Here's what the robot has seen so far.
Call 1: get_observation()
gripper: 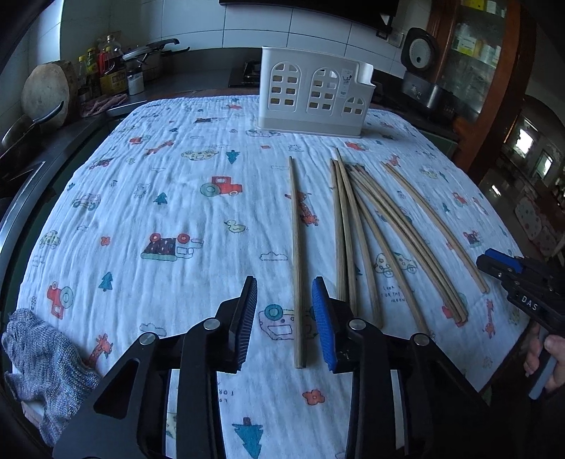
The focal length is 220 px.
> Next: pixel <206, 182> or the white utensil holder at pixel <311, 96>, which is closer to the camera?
Pixel <206, 182>
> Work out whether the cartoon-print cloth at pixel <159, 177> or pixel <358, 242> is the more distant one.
The cartoon-print cloth at pixel <159, 177>
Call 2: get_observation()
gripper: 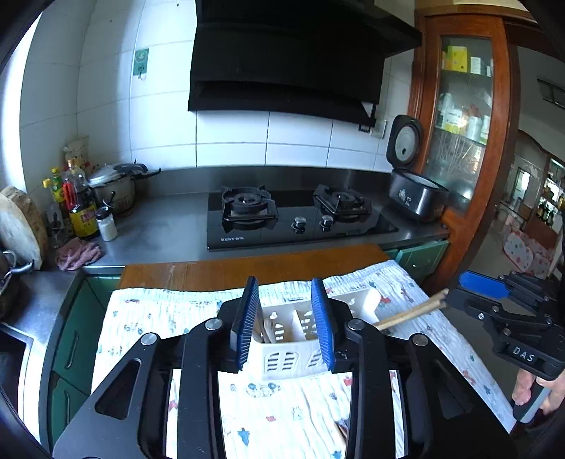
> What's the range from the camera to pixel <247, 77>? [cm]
70.0 centimetres
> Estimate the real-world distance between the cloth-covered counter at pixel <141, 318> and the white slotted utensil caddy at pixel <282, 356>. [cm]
31.5 centimetres
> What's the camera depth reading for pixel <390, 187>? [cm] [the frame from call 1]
26.5 centimetres
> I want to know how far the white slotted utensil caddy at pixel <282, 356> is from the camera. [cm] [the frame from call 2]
24.6 centimetres
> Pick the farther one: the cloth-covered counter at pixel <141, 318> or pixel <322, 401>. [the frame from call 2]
The cloth-covered counter at pixel <141, 318>
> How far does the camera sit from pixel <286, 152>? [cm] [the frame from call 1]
28.5 centimetres
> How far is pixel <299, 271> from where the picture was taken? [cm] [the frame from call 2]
55.2 centimetres
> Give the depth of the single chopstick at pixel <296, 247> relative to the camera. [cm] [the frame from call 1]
18.2 centimetres
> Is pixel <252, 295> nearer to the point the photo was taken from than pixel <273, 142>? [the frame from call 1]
Yes
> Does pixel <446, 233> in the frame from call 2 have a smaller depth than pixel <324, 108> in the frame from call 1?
No
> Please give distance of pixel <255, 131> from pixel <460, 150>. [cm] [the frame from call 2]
107.4 centimetres
